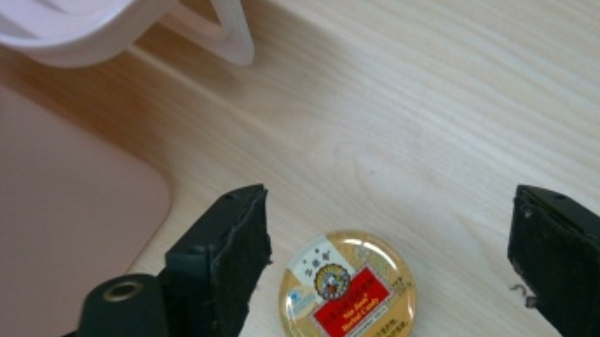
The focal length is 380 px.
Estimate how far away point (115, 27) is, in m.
0.121
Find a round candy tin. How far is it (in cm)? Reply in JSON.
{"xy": [346, 297], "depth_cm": 19.0}
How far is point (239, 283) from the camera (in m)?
0.080
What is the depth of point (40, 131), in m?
0.234
